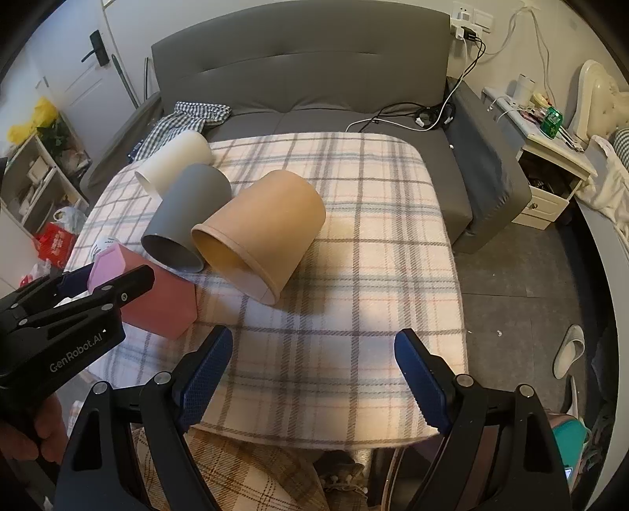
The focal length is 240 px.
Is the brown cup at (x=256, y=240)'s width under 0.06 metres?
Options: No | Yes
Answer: No
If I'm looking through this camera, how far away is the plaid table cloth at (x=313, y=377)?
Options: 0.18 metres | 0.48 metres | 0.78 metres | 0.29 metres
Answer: 0.18 metres
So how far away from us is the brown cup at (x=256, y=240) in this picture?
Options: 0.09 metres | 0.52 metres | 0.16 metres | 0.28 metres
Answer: 0.16 metres
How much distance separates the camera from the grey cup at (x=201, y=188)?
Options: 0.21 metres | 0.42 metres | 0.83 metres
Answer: 0.21 metres
